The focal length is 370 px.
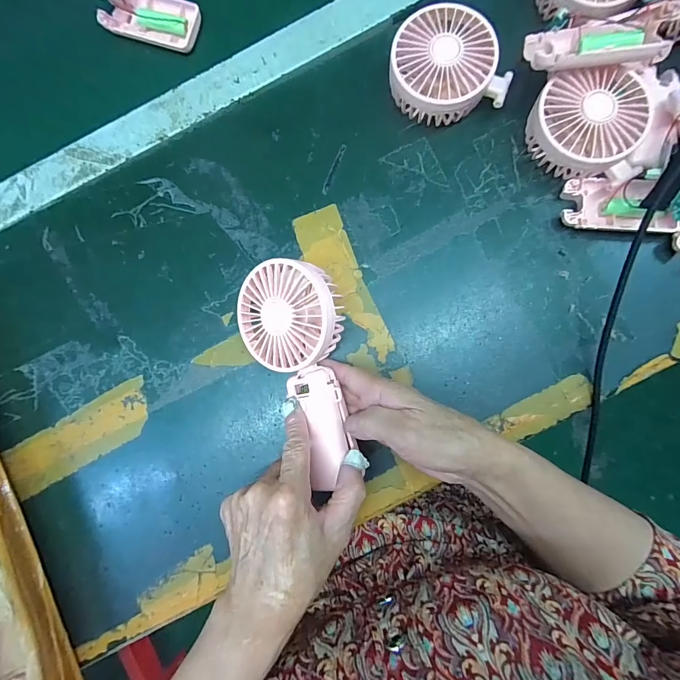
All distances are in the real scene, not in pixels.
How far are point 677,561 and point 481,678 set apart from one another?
176 millimetres

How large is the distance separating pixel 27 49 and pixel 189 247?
18.15 inches

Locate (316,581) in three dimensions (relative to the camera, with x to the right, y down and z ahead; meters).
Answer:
(-0.015, 0.151, 0.232)

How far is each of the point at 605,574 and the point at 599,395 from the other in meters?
0.133

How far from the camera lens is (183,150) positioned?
35.9cm

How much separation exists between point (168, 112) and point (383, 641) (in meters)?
0.463

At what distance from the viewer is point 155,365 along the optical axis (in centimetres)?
34.6

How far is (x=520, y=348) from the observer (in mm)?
328

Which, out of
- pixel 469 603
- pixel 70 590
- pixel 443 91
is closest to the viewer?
pixel 469 603

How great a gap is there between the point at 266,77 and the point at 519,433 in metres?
0.401

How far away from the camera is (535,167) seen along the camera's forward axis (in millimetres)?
340

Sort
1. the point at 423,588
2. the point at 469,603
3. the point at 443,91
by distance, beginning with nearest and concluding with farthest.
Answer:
the point at 469,603, the point at 423,588, the point at 443,91

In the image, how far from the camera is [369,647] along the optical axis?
0.751 feet

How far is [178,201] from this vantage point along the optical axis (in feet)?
1.165

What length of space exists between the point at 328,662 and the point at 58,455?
292 mm

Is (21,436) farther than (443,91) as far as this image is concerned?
Yes

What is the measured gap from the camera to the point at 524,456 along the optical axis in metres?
0.252

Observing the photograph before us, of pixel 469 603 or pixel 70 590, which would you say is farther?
pixel 70 590

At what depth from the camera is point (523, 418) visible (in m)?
0.323

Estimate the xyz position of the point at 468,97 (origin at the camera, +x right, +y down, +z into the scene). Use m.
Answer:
(0.106, -0.200, 0.307)

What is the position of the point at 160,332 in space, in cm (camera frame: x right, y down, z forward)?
(-16.7, -0.7, 34.6)

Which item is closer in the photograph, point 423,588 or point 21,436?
point 423,588

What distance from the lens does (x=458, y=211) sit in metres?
0.341
